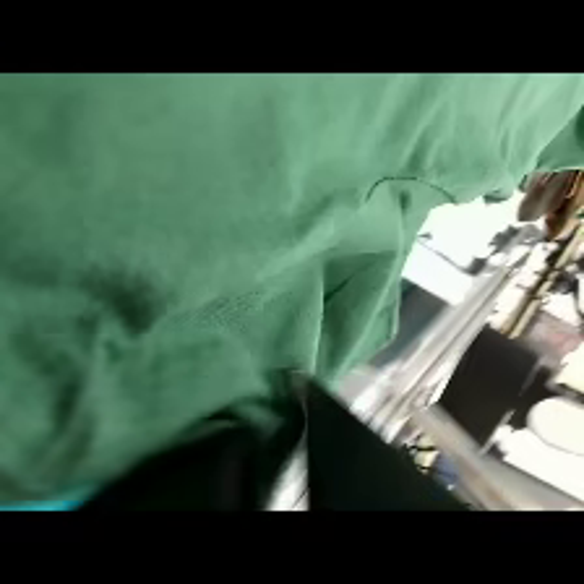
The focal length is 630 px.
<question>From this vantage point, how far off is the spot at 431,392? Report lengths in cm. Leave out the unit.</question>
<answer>57.5</answer>
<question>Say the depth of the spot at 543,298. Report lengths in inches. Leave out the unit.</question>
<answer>115.3</answer>
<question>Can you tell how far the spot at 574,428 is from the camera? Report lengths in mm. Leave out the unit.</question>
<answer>641</answer>
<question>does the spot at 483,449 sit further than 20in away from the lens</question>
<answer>yes</answer>
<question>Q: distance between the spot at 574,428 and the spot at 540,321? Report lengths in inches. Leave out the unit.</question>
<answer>99.0</answer>
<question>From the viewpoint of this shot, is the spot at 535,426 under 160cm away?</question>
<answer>yes</answer>
